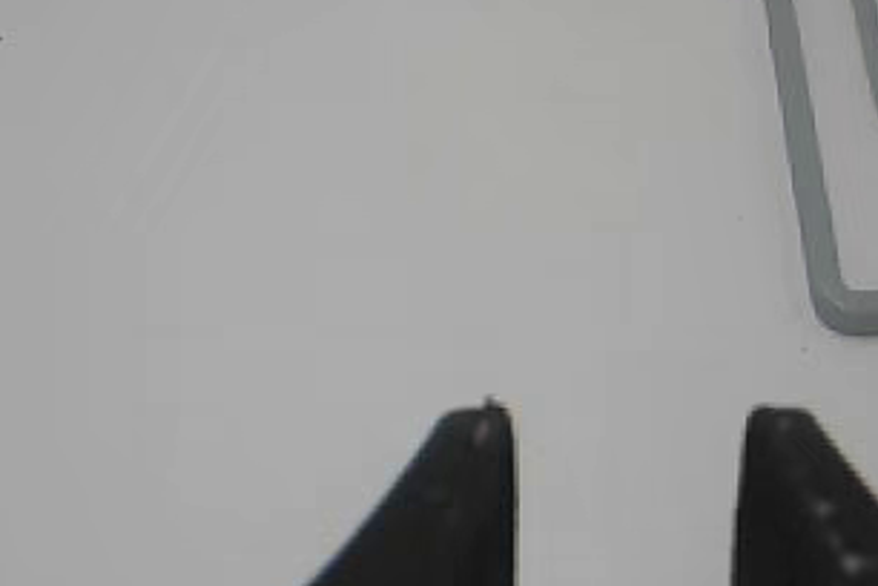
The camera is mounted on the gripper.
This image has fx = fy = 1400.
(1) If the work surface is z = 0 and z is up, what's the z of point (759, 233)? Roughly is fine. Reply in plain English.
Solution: Relative to the work surface, the height of point (759, 233) is 0 centimeters.
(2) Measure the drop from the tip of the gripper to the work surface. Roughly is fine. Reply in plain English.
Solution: To bring its tips level with the work surface, the hand must descend 22 centimeters.
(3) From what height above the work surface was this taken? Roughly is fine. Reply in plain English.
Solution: The lens's height over the work surface is 33 centimeters.
